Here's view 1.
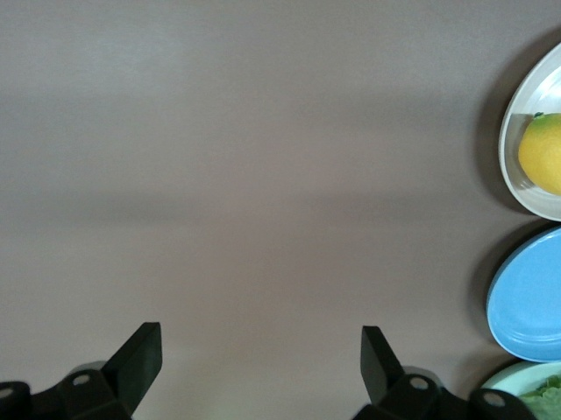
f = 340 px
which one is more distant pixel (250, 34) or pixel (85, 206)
pixel (85, 206)
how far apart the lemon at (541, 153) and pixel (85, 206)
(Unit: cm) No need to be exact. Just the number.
46
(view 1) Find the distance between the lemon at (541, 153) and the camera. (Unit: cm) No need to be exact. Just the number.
31
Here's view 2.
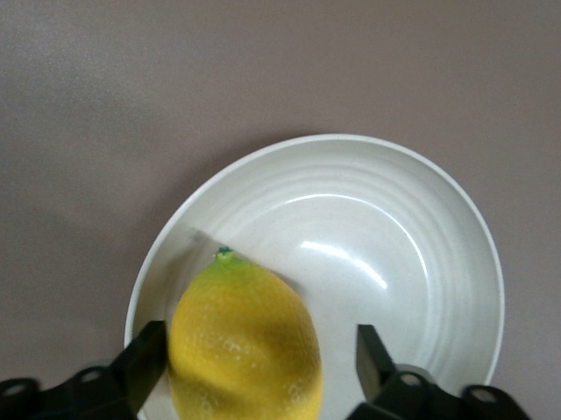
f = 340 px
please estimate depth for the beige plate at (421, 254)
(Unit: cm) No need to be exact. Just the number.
19
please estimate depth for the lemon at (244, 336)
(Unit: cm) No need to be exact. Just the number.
12
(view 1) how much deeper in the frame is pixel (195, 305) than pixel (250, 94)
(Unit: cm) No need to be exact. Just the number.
9
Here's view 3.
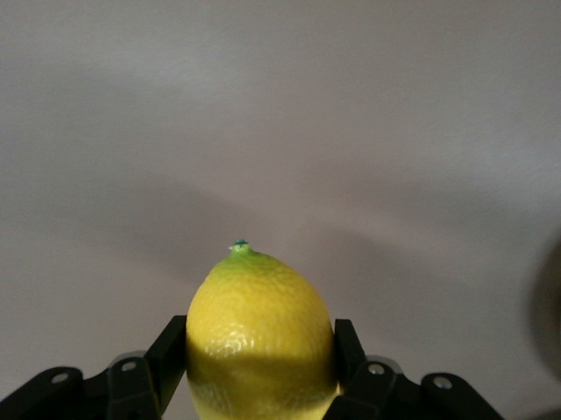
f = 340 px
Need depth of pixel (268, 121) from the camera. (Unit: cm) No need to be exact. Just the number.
26
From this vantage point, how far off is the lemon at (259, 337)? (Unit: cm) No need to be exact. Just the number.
12
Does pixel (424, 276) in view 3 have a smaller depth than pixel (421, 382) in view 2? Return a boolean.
false
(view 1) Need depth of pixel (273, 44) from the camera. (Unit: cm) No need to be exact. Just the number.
32
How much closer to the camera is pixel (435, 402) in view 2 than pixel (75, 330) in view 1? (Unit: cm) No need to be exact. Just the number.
33
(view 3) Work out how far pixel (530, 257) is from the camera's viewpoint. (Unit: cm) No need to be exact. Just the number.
26
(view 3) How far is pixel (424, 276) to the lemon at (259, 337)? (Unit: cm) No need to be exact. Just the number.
20
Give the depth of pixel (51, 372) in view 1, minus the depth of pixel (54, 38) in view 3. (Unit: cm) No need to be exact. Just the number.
20
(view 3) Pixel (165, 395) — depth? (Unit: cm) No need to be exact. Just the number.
12
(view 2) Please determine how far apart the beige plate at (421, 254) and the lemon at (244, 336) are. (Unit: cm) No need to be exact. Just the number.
12
